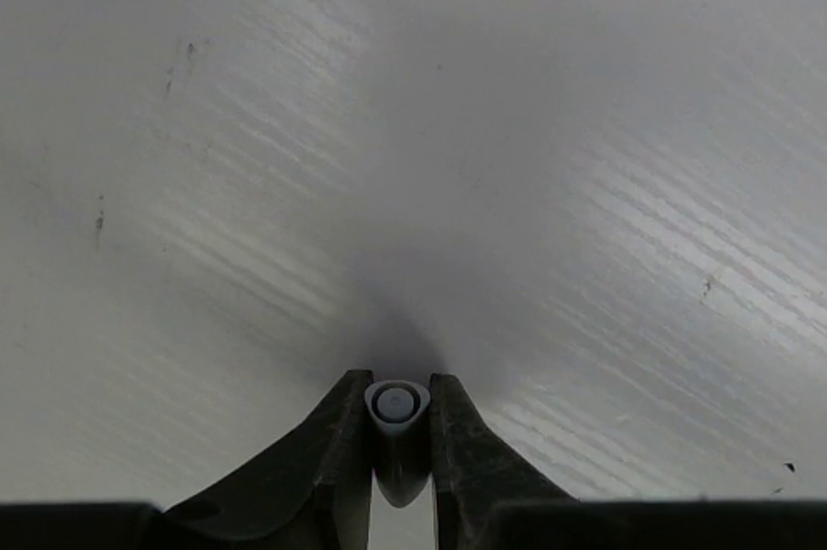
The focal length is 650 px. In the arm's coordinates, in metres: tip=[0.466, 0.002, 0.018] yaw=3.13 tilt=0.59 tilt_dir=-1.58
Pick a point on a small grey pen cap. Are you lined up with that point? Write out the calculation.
Small grey pen cap: at (397, 402)
Going straight down, the gripper lands at: (402, 383)
Error right in the image ≈ 0.001 m
Error up in the image ≈ 0.007 m (as if seen from straight overhead; perspective puts the point's pixel below the landing spot)
Image right, in the arm's axes = (cos(yaw), sin(yaw)) = (cos(3.13), sin(3.13)) = (-1.000, 0.012)
Image up, in the arm's axes = (-sin(yaw), cos(yaw)) = (-0.012, -1.000)
Move = error right × image right + error up × image up = 0.001 × (-1.000, 0.012) + 0.007 × (-0.012, -1.000) = (-0.001, -0.007) m
Goal = tip + move = (0.466, 0.002) + (-0.001, -0.007) = (0.465, -0.005) m
Distance to move = √((-0.001)² + (-0.007)²) = 0.007 m
Lined up (within 0.02 m)? 0.007 < 0.02, so yes
